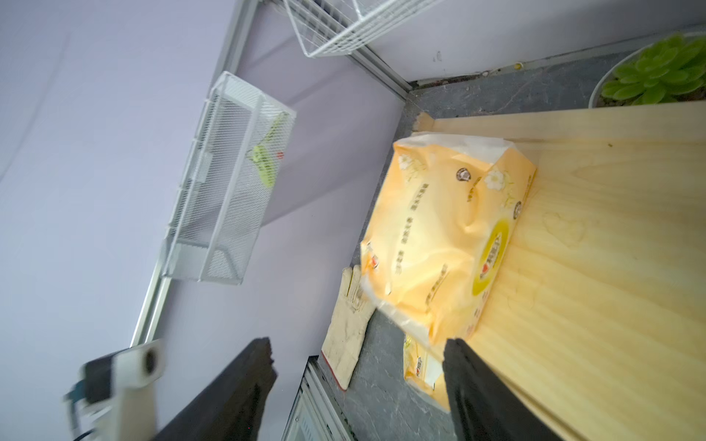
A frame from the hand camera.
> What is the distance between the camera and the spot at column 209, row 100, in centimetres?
40.5 centimetres
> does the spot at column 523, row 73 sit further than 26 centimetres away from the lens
yes
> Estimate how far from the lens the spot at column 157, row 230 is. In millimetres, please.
424 millimetres
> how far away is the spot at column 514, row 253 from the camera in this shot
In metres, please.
0.159 metres
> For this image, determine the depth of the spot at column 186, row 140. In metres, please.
0.419 metres
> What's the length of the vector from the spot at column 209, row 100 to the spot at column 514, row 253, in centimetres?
46.4 centimetres
